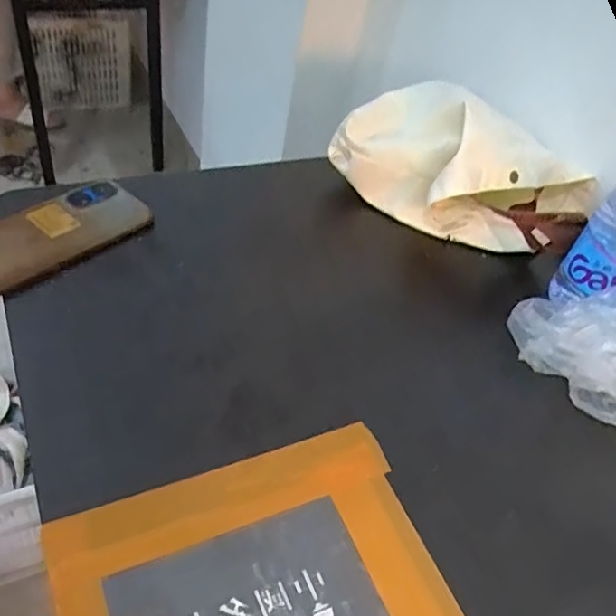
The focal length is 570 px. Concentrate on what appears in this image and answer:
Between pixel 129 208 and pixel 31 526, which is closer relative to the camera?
pixel 129 208

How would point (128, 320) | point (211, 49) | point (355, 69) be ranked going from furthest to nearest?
point (211, 49) > point (355, 69) > point (128, 320)

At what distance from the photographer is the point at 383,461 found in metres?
0.39

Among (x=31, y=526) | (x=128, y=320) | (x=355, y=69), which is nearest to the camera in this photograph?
(x=128, y=320)

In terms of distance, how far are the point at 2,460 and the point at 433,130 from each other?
0.92m

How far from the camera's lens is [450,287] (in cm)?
58.0

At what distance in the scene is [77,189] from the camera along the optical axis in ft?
1.71

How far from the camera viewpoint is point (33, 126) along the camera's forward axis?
1.75m

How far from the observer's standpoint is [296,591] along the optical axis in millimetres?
326

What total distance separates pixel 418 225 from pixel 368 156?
88 millimetres

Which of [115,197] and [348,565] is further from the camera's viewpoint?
[115,197]

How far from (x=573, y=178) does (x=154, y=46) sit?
1.63 meters

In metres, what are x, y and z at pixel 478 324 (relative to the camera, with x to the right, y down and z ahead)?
(0.165, 0.016, 0.561)

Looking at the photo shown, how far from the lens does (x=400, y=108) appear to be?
637mm

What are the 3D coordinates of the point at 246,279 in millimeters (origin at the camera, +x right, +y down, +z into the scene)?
(-54, -25, 502)

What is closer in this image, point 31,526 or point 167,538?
point 167,538

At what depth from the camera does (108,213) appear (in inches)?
20.45

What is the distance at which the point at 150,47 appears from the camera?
1.88m

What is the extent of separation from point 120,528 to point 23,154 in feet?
5.50

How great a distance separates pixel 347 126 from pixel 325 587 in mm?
451

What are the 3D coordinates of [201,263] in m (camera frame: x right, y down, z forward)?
(-0.095, -0.039, 0.505)

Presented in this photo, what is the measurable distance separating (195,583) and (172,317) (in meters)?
0.22

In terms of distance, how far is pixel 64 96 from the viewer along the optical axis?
1.85m
